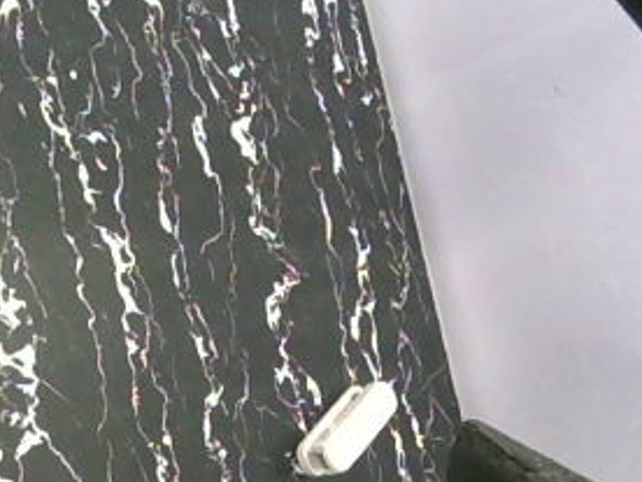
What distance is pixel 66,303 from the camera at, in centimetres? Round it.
Somewhere near 58 centimetres.

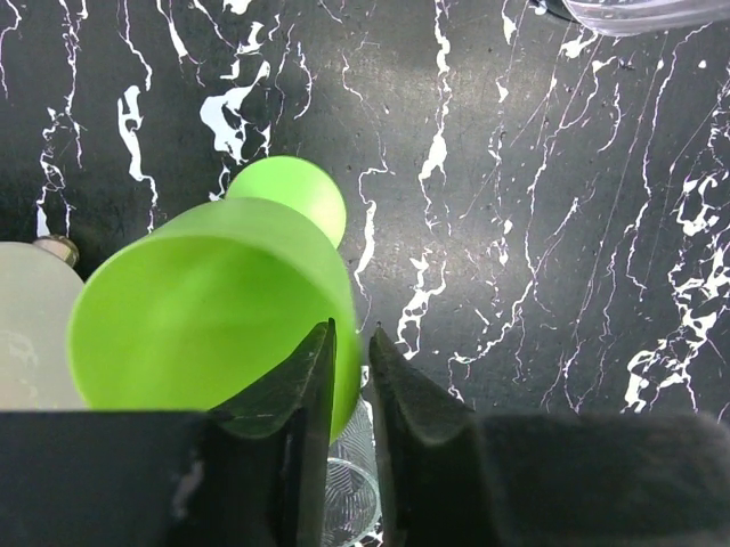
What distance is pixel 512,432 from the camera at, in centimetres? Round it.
Somewhere near 3 centimetres.

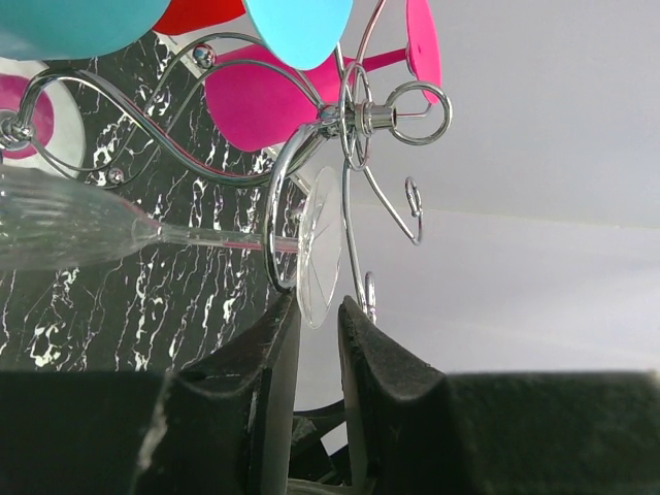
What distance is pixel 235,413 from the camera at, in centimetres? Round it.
Somewhere near 5 centimetres.

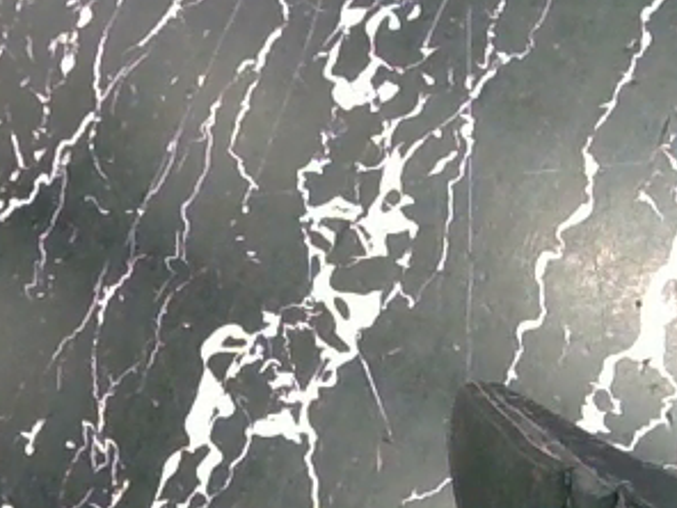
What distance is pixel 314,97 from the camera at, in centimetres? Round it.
Somewhere near 35 centimetres.

